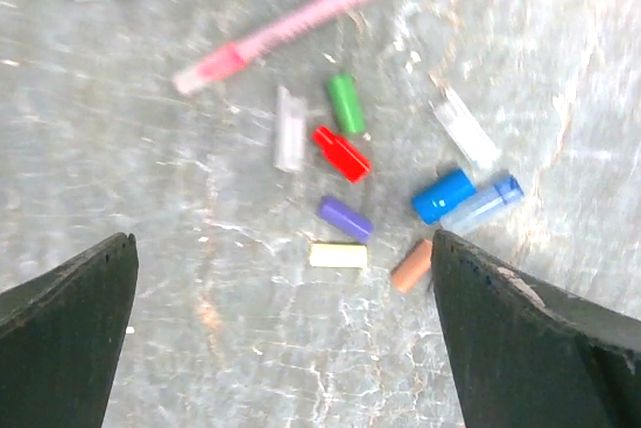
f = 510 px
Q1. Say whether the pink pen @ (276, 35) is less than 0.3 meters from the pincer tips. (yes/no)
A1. Yes.

